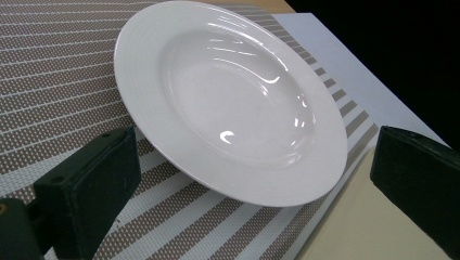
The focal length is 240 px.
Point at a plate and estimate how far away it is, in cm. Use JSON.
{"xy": [229, 102], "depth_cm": 22.4}
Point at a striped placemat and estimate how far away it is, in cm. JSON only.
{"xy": [179, 221], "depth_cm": 14.9}
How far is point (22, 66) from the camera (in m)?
0.160
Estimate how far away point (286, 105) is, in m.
0.248
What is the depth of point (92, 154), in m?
0.064
